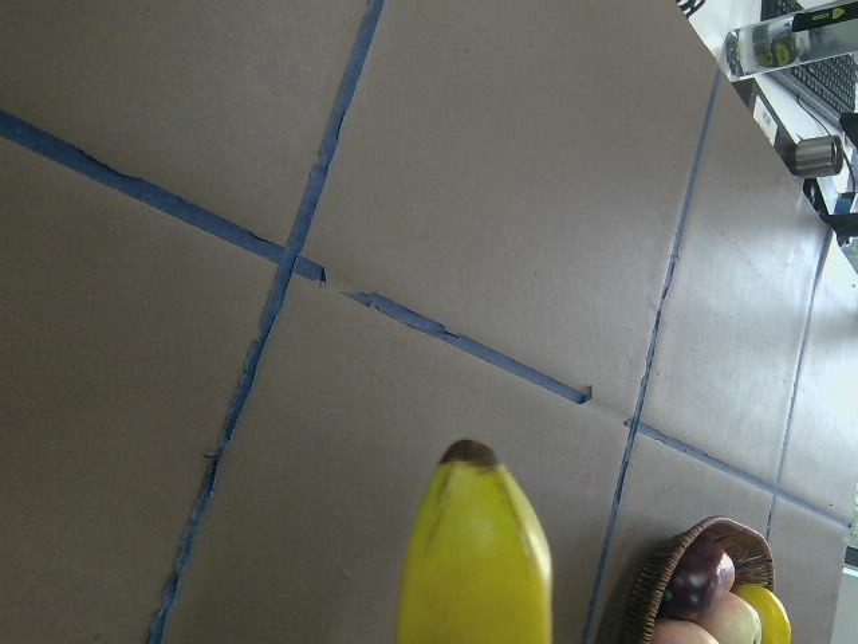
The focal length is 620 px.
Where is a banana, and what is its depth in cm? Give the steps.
Location: (477, 557)
Edge pixels: (410, 542), (546, 542)
Size in pixels = 546 - 410 = 136 px
Physical size ≈ 4.4 cm
Depth = focal length · physical size / size in pixels = 620 · 4.4 / 136 = 20.1 cm
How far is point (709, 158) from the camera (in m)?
0.667
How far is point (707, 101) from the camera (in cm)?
65.5
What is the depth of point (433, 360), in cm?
42.1
